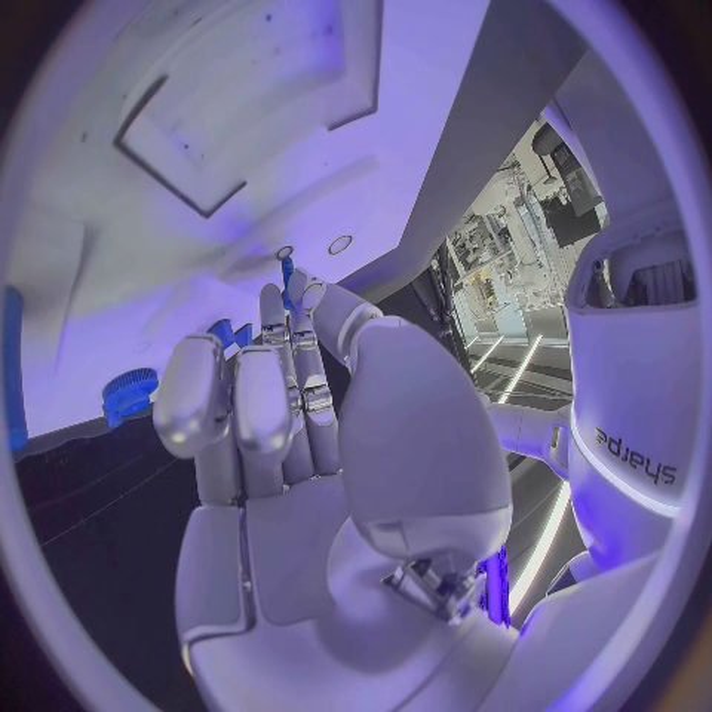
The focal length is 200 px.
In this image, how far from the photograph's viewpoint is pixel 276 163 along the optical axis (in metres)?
0.07

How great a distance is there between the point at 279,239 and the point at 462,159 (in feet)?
0.55

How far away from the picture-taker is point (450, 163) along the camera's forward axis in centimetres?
13.1

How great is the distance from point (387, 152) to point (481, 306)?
3889 mm

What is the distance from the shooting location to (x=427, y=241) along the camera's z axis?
319 millimetres

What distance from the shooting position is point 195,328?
0.14 metres

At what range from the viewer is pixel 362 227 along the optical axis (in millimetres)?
163

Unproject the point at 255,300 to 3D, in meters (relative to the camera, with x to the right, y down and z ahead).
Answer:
(-0.083, -0.039, 0.166)

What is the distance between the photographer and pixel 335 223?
0.439 feet

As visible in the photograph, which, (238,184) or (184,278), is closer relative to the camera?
(238,184)

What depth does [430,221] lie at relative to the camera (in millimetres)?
241

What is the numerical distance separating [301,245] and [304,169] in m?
0.06

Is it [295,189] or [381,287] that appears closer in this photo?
[295,189]

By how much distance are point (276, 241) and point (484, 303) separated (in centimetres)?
390.6

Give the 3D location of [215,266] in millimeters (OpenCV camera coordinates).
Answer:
(-80, -43, 100)

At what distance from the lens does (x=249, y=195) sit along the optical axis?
7.3 cm

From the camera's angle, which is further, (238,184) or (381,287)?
(381,287)
